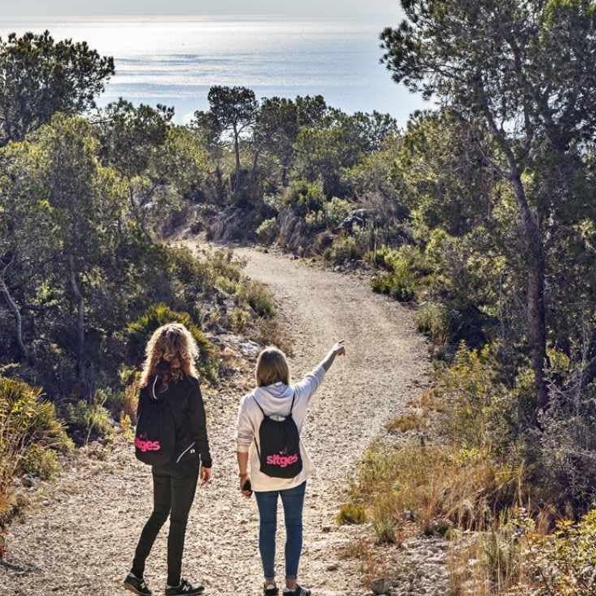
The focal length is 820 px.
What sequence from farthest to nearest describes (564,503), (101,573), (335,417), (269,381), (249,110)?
1. (249,110)
2. (335,417)
3. (564,503)
4. (101,573)
5. (269,381)

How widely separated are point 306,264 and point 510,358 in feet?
64.3

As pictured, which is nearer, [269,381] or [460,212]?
[269,381]

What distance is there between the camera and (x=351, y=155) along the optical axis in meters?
46.3

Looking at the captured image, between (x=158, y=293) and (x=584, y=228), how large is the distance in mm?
12253

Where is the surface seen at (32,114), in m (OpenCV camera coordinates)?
(-8.37, -5.80, 25.71)

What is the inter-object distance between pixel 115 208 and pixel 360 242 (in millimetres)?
14661

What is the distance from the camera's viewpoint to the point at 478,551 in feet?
22.5

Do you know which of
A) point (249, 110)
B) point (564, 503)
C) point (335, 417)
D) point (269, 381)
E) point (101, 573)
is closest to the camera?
point (269, 381)

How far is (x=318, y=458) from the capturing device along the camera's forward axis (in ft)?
42.0

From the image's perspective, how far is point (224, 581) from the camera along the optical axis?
698cm

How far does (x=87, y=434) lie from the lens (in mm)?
12855

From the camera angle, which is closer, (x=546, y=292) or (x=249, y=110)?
(x=546, y=292)

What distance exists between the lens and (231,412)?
49.8 feet

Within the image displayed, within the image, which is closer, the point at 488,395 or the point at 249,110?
the point at 488,395

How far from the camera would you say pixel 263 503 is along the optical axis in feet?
19.9

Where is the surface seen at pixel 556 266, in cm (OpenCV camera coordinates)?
(384, -47, 1212)

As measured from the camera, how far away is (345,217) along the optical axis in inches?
1416

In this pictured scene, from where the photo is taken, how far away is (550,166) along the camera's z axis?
11129 mm

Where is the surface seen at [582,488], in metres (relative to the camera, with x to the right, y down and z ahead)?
(3.40, 2.28, 9.75)

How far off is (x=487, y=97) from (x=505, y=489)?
5.53m

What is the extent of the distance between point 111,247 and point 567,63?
11.7 metres

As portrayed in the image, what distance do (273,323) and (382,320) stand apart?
126 inches
